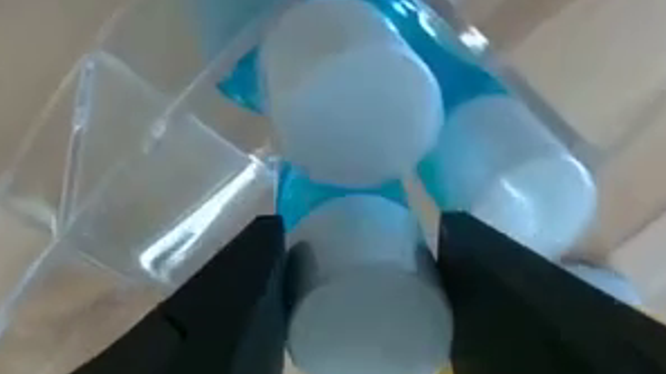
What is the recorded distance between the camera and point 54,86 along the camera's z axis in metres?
0.185

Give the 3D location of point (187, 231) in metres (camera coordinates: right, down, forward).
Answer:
(-0.044, 0.013, 0.221)

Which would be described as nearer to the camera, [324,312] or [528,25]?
[324,312]

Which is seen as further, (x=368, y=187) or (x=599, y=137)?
(x=599, y=137)

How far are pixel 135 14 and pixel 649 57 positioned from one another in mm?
154

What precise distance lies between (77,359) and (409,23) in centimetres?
17.6

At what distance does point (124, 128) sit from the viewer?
0.197 meters

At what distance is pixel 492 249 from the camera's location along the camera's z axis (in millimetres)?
94

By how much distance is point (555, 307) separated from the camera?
0.077 m

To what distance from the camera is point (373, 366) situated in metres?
0.100

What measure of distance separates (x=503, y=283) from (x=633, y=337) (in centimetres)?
1.6

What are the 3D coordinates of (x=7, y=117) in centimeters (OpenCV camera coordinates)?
(-8.5, -1.8, 18.7)

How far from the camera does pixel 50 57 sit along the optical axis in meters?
0.181

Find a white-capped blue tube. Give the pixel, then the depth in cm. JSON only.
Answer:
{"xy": [362, 319], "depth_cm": 9.8}

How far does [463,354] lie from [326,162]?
0.102 ft

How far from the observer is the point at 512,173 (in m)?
0.112

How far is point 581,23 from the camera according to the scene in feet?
0.701

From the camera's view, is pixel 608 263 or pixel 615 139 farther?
pixel 608 263
